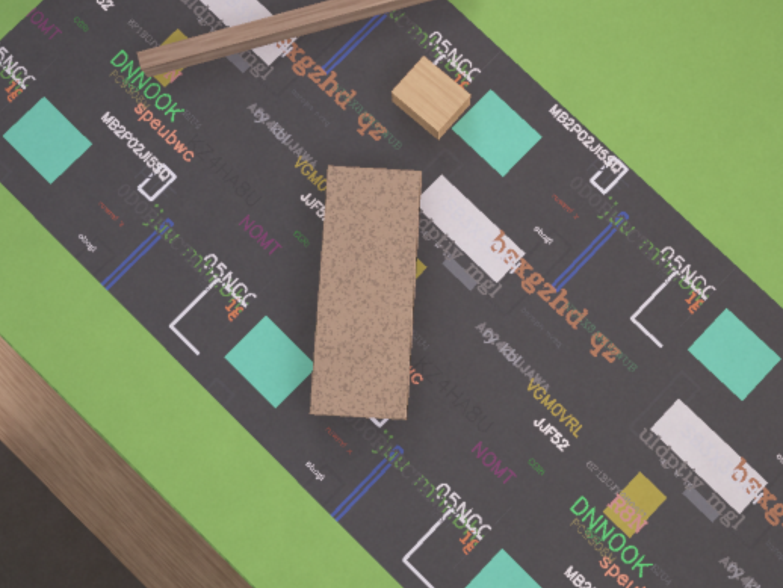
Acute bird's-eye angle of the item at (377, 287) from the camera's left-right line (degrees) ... 86
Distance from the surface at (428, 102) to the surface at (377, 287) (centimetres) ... 13.9
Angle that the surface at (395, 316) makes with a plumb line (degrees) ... 90
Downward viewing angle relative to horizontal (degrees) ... 83
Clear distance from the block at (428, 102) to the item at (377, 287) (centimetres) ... 3.2
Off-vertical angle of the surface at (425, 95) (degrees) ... 90
